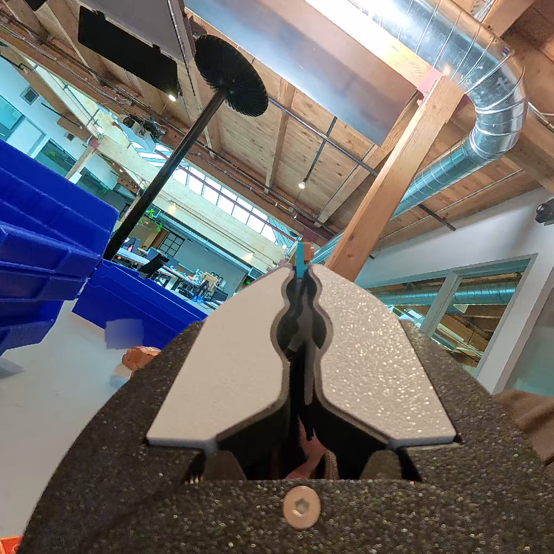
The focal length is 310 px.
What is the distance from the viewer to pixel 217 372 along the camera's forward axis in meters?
0.079

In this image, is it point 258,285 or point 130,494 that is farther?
point 258,285

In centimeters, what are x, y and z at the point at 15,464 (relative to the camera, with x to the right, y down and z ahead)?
(-16.7, 12.3, 21.4)

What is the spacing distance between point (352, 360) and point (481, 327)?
5.367 meters

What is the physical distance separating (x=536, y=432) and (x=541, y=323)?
2254 millimetres

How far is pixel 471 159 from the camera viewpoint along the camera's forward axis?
81.71 inches

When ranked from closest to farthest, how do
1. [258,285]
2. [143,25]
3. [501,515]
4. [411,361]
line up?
[501,515], [411,361], [258,285], [143,25]

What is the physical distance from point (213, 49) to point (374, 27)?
118.7 cm

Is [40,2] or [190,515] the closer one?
[190,515]

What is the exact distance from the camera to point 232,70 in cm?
152.2

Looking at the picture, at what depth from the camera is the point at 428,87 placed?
82.18 inches

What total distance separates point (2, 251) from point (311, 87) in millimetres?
2264

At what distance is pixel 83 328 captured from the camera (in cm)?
53.1

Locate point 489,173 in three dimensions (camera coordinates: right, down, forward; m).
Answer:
(2.196, -1.042, 3.088)

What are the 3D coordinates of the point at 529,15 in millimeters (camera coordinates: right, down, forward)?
(1611, -1639, 1942)

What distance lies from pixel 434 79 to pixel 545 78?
0.828m

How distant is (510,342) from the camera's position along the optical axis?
6.399 ft

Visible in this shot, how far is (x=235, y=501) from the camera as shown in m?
0.049

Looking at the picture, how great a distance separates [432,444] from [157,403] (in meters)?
0.059

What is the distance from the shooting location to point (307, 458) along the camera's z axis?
0.182 m

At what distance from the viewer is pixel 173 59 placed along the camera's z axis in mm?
705

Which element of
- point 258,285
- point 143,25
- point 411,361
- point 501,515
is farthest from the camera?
point 143,25
